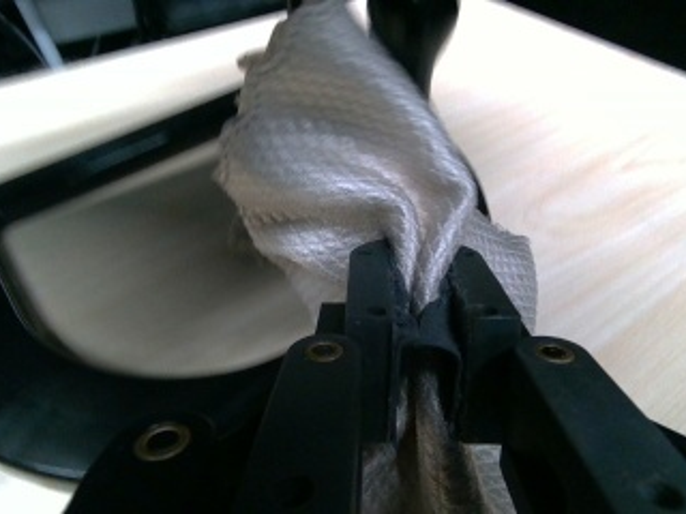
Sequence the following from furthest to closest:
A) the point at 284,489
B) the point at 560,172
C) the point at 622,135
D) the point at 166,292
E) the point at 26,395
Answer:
the point at 622,135
the point at 560,172
the point at 166,292
the point at 26,395
the point at 284,489

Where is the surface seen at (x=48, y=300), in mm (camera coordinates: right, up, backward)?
(-133, -20, -218)

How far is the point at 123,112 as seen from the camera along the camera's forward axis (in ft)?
1.094

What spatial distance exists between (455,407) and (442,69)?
33.5 centimetres

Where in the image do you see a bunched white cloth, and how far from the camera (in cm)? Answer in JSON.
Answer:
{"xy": [348, 183], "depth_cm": 11.6}

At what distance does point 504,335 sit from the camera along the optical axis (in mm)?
77

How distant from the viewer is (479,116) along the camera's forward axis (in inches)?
12.21

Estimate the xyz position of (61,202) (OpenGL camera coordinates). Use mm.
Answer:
(-156, 30, -267)

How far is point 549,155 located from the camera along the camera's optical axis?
0.276 meters

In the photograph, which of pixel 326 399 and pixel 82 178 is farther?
pixel 82 178

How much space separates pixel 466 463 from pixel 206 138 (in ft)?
0.897

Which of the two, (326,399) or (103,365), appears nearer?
(326,399)

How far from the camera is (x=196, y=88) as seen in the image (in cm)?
35.3

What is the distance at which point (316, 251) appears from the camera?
0.126 metres

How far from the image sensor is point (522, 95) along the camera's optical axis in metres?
0.328

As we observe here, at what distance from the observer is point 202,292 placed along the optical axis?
21.5 cm

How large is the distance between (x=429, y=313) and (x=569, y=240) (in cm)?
16.9

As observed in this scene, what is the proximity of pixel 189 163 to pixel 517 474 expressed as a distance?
0.861 ft
